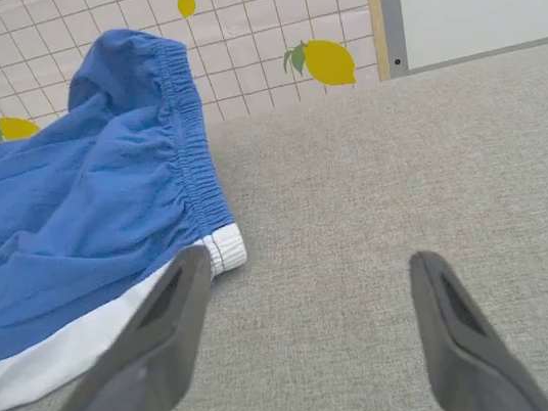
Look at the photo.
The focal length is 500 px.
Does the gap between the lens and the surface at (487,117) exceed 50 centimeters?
no
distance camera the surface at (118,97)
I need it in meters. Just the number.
0.294
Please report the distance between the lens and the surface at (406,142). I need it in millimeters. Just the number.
296
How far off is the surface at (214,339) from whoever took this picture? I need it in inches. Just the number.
8.2
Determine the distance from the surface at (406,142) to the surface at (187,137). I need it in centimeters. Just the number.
12.7
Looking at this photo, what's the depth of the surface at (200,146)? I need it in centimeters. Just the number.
25.9
